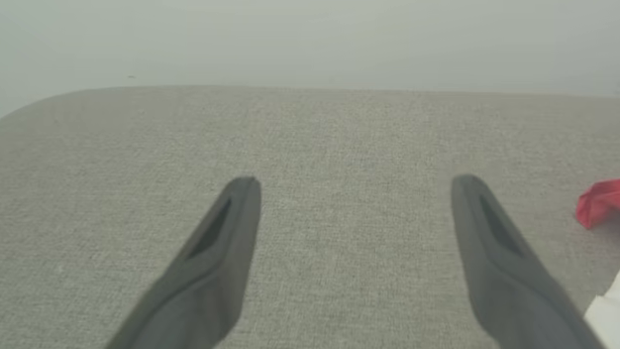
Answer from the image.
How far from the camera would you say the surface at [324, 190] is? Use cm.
About 31.9 centimetres

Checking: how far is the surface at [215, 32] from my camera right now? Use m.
About 0.648 metres

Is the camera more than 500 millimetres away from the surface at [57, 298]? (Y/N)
N

